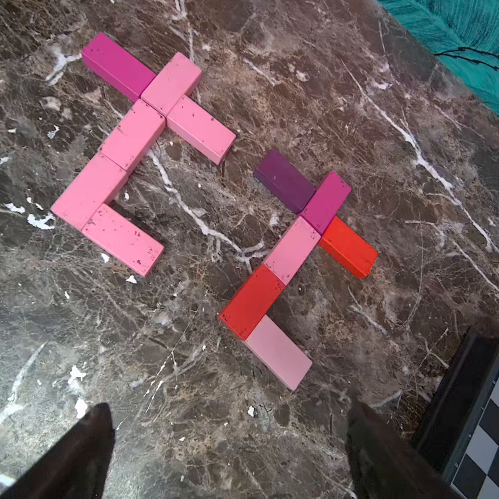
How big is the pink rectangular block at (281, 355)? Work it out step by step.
Physical span ≈ 6.0 cm
Edges: (254, 328), (303, 377)
Span in the image = √((303 - 254)² + (377 - 328)²) = 69 px
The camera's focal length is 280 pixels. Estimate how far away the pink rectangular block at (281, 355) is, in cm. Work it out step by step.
Distance = focal length × physical span / span in the image = 280 × 6.0 / 69 = 24.3 cm
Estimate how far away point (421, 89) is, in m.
0.362
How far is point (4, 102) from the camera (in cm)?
24.0
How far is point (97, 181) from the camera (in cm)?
23.3
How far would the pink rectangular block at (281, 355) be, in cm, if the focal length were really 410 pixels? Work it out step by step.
Distance = focal length × physical span / span in the image = 410 × 6.0 / 69 = 35.7 cm
